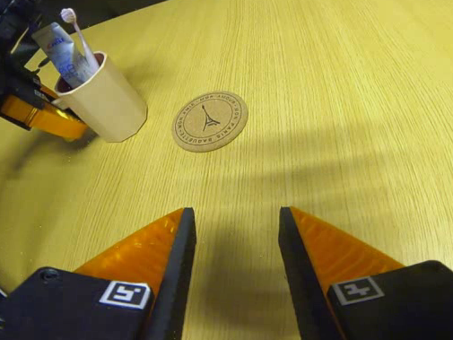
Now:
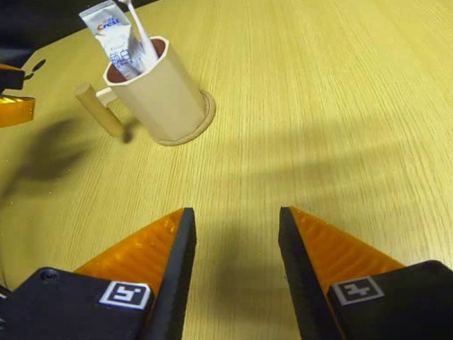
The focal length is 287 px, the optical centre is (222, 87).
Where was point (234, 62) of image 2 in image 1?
[266, 62]
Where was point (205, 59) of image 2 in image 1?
[233, 58]
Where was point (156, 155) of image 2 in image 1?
[184, 160]
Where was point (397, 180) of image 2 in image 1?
[446, 185]
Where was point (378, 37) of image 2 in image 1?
[413, 41]
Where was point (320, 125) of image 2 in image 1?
[366, 129]
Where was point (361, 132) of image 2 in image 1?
[407, 137]
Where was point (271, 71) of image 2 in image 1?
[307, 72]
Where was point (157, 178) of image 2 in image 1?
[186, 185]
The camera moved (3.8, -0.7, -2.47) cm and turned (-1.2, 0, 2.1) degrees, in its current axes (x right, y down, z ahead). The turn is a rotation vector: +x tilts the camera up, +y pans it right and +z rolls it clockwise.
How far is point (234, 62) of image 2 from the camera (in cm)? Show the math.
In image 1: (266, 62)
Lens distortion: small
Corrected for the turn = (266, 62) rotated by (1.2, 0, -2.1) degrees = (265, 54)
Shift in x = 265 − 234 = 31 px
Pixels from centre = 265 − 222 = 43 px
Depth = (focal length × move right − pixels from centre × move ahead) ÷ shift = (287 × 3.8 − 43 × (-2.47)) ÷ 31 = (1090.6 − (-106.21)) ÷ 31 = 1196.81 ÷ 31 = 38.6 cm
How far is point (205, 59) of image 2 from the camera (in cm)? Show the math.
In image 1: (233, 58)
Lens distortion: small
Corrected for the turn = (233, 58) rotated by (1.2, 0, -2.1) degrees = (232, 52)
Shift in x = 232 − 205 = 27 px
Pixels from centre = 232 − 222 = 10 px
Depth = (focal length × move right − pixels from centre × move ahead) ÷ shift = (287 × 3.8 − 10 × (-2.47)) ÷ 27 = (1090.6 − (-24.7)) ÷ 27 = 1115.3 ÷ 27 = 41.3 cm
